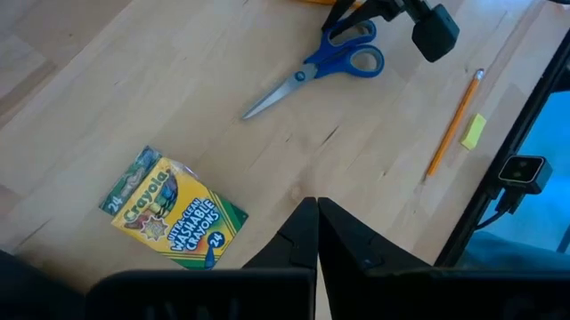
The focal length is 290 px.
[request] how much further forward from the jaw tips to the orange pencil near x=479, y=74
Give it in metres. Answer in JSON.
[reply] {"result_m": 0.330}
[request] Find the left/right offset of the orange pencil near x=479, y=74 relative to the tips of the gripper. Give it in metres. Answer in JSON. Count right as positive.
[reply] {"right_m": 0.262}
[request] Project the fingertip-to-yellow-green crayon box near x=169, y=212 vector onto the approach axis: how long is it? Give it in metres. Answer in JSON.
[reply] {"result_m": 0.125}
